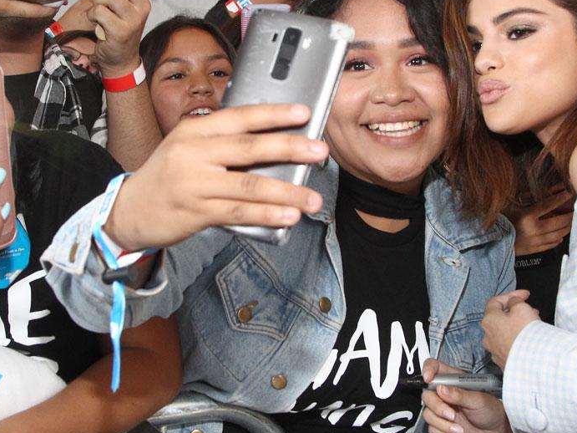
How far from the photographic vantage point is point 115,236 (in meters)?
0.94

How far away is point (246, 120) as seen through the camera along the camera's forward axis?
84 cm

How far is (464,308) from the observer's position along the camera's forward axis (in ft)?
5.14

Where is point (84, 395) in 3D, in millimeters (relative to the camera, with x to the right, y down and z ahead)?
(-271, 238, 1203)

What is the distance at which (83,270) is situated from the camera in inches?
38.7

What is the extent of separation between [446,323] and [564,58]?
1.60ft

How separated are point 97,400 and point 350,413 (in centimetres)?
45

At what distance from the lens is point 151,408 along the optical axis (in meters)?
1.28

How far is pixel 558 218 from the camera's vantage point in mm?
1760

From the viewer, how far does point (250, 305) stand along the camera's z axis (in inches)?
56.2

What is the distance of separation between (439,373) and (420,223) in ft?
1.07

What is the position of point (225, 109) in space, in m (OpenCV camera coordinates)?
(-0.06, -0.11, 0.89)

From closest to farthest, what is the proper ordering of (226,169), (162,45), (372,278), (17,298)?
1. (226,169)
2. (17,298)
3. (372,278)
4. (162,45)

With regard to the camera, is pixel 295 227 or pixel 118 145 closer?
pixel 295 227

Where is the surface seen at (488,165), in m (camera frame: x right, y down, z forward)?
(0.34, -0.09, 1.52)

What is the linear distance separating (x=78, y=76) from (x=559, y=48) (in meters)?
1.13

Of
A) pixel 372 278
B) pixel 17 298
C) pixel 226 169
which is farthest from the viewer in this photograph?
pixel 372 278

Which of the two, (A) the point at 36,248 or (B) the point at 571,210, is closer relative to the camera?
(A) the point at 36,248

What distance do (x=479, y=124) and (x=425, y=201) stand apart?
188 millimetres

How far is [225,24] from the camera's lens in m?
2.66

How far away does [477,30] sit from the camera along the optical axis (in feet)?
4.56

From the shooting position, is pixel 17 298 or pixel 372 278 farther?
pixel 372 278

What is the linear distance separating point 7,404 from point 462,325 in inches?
30.7
